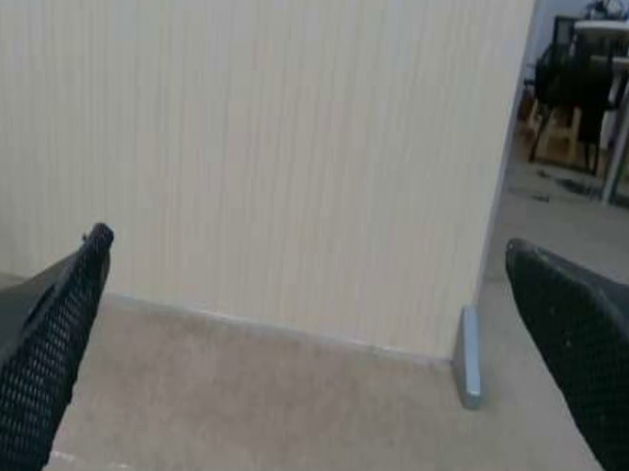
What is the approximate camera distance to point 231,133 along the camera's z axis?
97.8cm

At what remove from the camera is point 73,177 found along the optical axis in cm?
99.7

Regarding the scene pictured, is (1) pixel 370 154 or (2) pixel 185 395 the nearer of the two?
(2) pixel 185 395

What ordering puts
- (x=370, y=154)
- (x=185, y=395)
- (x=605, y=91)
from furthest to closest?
(x=605, y=91) → (x=370, y=154) → (x=185, y=395)

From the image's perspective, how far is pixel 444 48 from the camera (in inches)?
37.08

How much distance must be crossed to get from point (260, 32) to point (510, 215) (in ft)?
5.891

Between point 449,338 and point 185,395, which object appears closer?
point 185,395

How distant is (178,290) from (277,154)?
0.327 m

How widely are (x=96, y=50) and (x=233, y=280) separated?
46.1 centimetres

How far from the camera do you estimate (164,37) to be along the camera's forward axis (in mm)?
936

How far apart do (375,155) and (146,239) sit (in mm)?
518

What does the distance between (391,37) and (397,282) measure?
38.4 centimetres

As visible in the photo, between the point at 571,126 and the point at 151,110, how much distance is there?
14.006ft

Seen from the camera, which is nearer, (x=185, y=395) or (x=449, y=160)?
(x=185, y=395)

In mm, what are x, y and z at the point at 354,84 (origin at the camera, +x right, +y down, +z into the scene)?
(79, -225, 957)

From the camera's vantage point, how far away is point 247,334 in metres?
1.036

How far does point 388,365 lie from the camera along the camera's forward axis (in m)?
1.035

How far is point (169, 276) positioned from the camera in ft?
3.436

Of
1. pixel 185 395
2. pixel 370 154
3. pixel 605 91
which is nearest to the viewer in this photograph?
pixel 185 395

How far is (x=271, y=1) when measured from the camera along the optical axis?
924 millimetres

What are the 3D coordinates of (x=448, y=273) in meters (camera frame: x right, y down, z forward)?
(0.288, 0.062, 1.043)

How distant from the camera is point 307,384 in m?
0.929

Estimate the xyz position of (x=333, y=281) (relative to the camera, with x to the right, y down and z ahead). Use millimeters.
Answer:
(41, 78, 1049)
